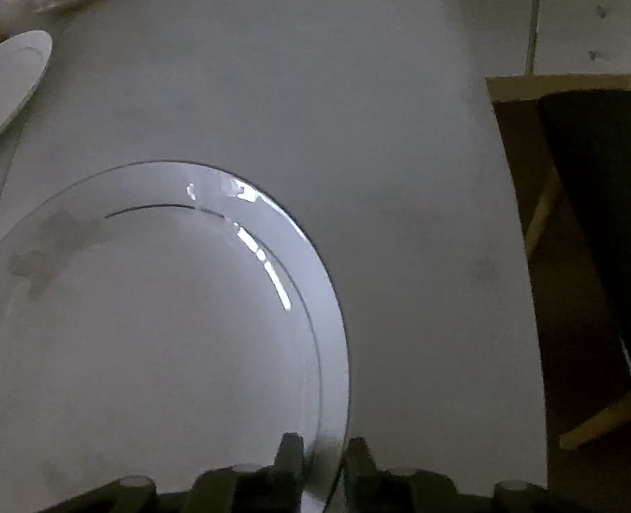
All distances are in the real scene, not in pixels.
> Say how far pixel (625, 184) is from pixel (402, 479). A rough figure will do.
587 mm
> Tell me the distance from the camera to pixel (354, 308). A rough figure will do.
206 mm
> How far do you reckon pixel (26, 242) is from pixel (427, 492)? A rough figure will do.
194 mm
